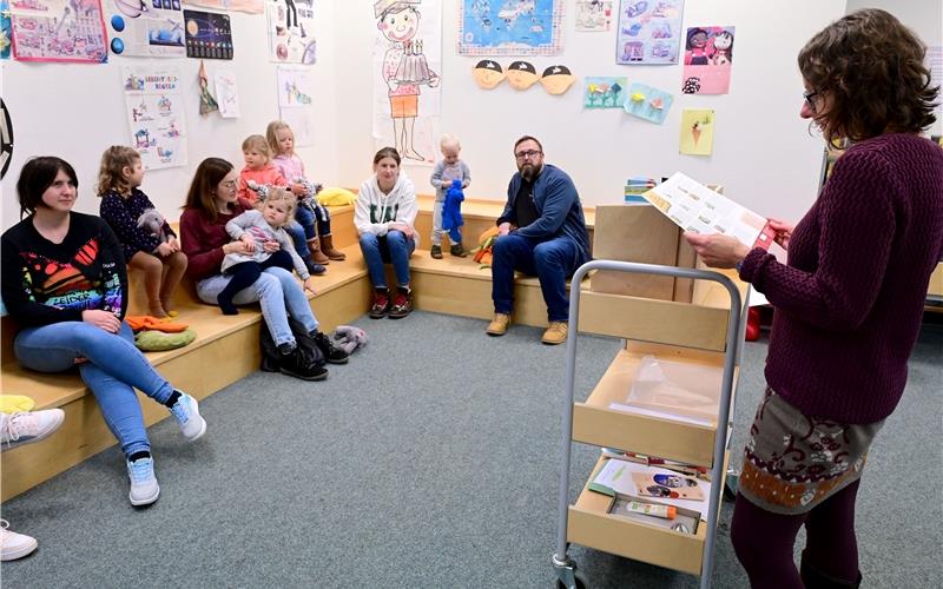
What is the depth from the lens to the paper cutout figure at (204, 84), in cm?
389.6
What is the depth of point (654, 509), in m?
1.886
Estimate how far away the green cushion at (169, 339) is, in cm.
284.0
